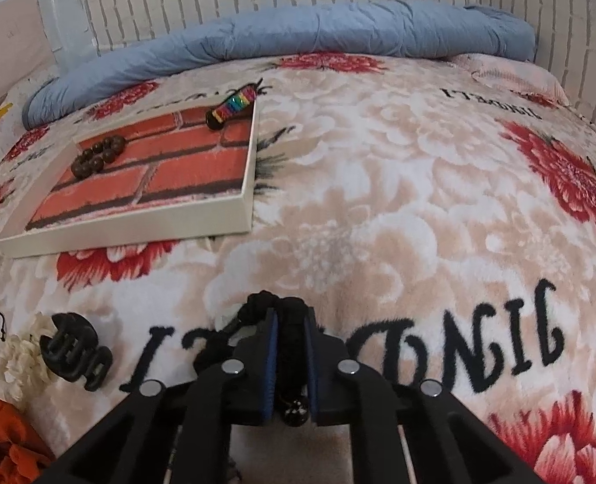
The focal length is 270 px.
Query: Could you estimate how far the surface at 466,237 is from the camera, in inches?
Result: About 6.7 in from the camera.
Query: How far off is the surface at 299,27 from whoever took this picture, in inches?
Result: Roughly 22.7 in from the viewpoint.
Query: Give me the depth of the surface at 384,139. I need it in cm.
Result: Looks like 26.2 cm.
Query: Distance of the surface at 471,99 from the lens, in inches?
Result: Somewhere near 14.8 in.
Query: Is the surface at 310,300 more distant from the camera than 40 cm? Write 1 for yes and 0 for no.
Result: 0
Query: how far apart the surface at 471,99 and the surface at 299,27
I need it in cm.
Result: I'd say 50.0 cm.
